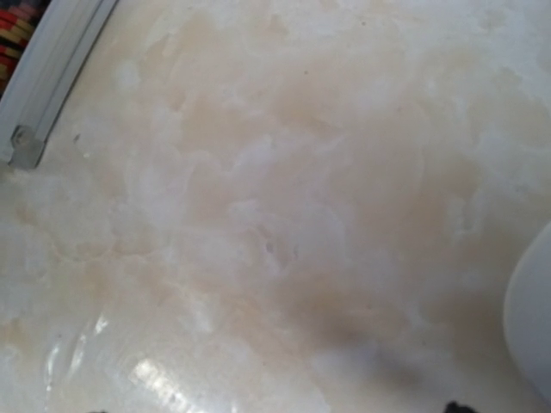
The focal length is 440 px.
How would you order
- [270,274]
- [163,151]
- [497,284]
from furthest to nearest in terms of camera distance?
[163,151], [270,274], [497,284]

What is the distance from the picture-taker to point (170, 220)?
6.83 inches

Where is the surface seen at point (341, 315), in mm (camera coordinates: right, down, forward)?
(24, 37, 149)

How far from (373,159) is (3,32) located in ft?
0.557

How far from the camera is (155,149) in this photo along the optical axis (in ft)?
0.594

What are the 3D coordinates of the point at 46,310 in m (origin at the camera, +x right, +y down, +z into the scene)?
(-0.104, 0.048, 0.186)

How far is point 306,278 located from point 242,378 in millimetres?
44

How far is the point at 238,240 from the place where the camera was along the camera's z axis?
0.537 feet

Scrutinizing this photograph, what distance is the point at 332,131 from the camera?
0.524 ft

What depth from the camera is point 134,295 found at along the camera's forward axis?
173mm

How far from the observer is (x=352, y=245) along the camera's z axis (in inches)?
5.95

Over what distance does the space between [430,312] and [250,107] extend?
10.1 centimetres

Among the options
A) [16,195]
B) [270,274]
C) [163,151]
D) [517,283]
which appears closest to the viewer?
[517,283]

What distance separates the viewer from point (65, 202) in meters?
0.192

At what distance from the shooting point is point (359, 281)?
14.9cm

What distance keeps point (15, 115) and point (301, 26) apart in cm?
13.1

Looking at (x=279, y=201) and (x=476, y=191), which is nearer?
(x=476, y=191)

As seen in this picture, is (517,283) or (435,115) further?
(435,115)

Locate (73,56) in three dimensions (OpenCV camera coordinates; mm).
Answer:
(-95, -73, 195)

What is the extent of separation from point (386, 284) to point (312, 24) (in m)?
0.105

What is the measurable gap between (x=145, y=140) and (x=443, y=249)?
127mm

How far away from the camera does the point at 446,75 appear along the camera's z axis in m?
0.150

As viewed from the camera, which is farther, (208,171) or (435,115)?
(208,171)
